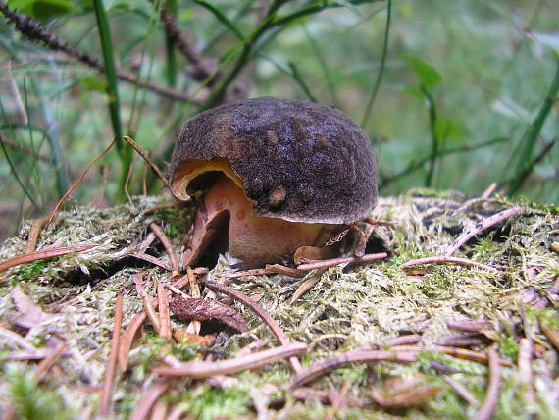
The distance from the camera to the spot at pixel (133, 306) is 7.0 centimetres.
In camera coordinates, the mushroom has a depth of 6.9 centimetres.
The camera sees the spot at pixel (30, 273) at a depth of 7.0 centimetres.
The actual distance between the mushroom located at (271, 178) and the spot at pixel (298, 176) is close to 0.4 centimetres.
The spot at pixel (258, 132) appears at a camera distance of 7.0 centimetres.
